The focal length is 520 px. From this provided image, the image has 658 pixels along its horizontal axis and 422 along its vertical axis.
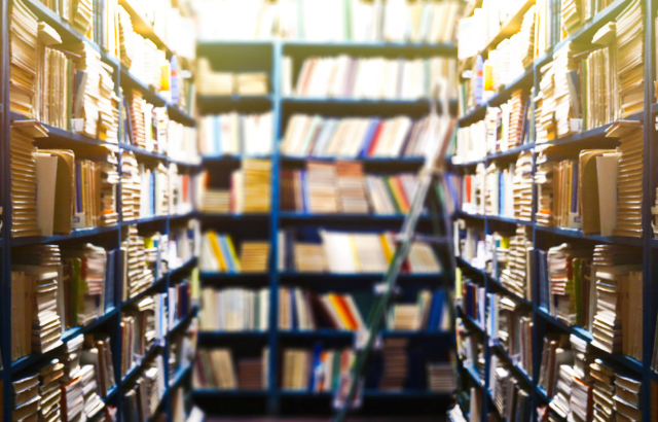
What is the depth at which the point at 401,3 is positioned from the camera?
310cm

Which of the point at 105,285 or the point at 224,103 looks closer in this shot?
the point at 105,285

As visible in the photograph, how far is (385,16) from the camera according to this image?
314 centimetres

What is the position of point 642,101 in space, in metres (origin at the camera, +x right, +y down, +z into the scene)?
(0.59, -0.21, 0.98)

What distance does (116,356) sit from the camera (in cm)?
175

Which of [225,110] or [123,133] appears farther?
[225,110]

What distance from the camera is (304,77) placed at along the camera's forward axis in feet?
10.5

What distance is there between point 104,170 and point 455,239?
140cm

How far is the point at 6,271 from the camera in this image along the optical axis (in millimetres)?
1045

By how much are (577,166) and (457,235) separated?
83 centimetres

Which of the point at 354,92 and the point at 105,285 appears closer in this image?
the point at 105,285

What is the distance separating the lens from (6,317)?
1056 millimetres

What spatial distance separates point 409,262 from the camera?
3.24 meters

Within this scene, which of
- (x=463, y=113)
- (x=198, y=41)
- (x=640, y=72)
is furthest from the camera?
(x=198, y=41)

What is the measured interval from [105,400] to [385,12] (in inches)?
100

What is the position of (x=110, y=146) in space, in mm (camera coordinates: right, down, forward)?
(-659, -194, 1574)

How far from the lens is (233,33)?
3166 mm

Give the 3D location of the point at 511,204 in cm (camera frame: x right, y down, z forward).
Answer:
(54, -2, 155)

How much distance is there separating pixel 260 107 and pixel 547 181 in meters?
2.43

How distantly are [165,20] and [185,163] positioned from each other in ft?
2.45

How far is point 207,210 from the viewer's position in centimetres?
318

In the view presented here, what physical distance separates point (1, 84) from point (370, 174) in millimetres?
2627

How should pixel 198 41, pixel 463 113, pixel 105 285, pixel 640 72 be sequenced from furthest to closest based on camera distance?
pixel 198 41
pixel 463 113
pixel 105 285
pixel 640 72
